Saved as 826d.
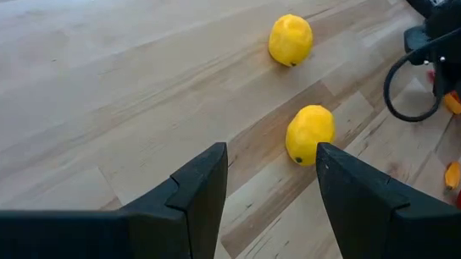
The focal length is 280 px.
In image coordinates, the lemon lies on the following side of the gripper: right.
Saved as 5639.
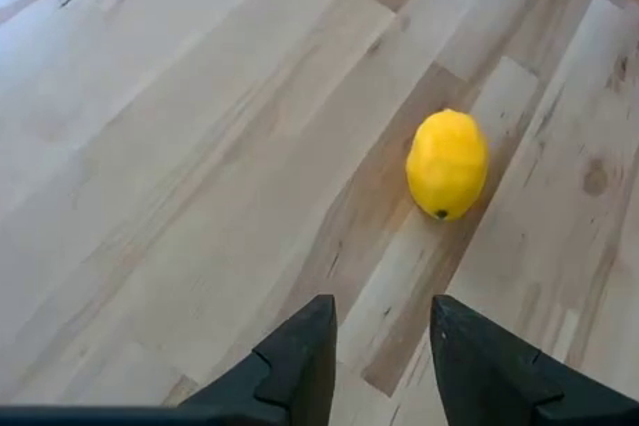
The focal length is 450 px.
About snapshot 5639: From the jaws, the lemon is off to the right as seen in the photo.
